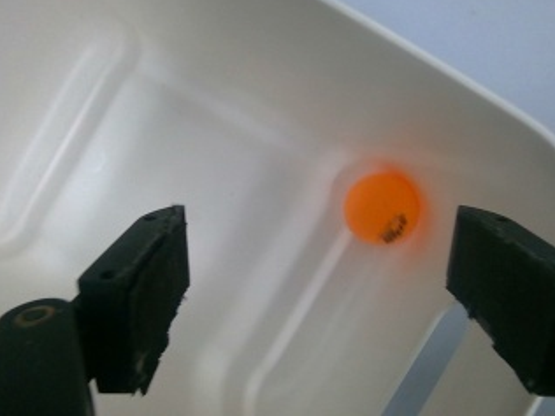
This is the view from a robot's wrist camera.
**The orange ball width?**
1.7 in.

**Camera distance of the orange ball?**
9.1 in.

